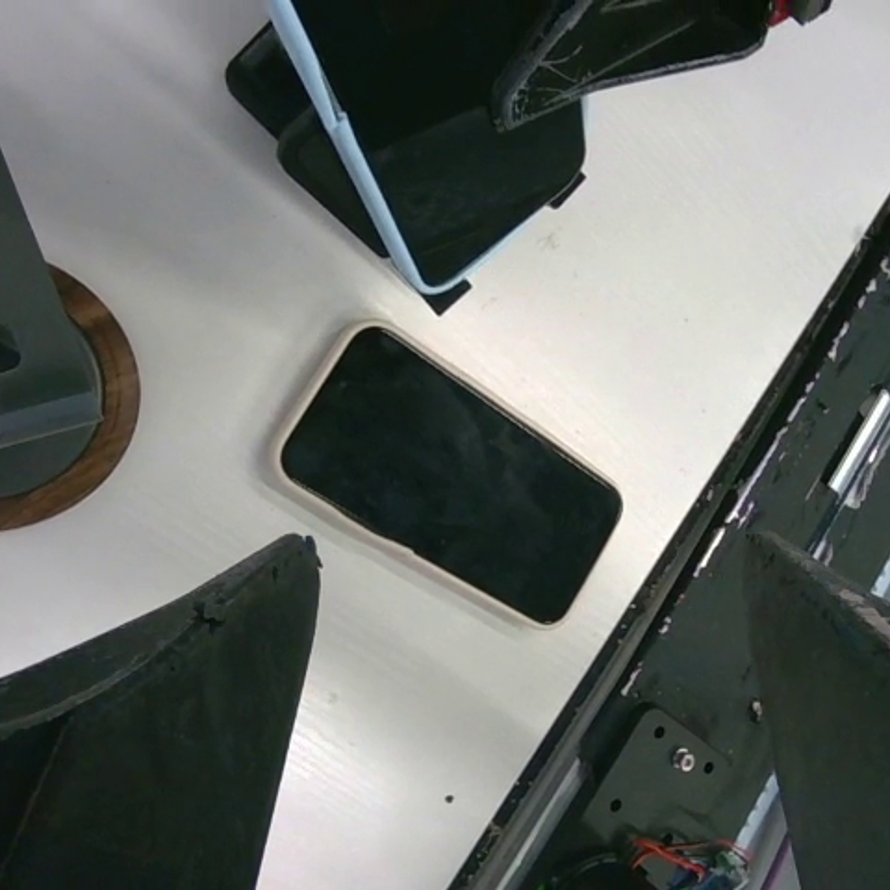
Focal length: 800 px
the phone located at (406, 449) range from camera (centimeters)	31.9
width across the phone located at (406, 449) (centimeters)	6.9
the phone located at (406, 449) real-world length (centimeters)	14.4
